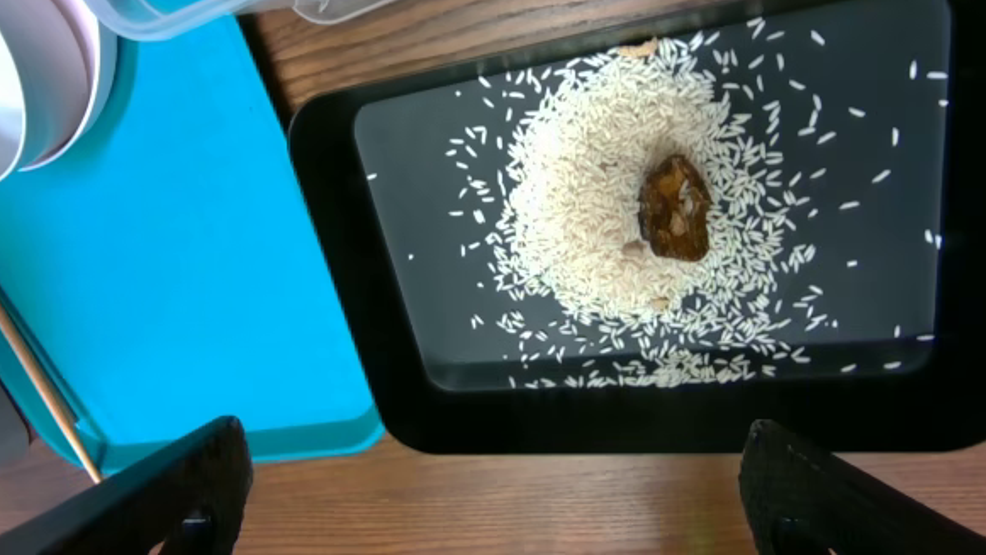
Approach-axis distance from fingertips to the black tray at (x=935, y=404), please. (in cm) Approximately 11.7 cm.
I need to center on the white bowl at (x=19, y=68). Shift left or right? Left.
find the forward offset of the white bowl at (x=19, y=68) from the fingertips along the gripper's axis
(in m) Approximately 0.180 m.
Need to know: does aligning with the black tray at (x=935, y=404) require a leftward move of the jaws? No.
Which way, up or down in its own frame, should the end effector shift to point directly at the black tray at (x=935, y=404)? Down.
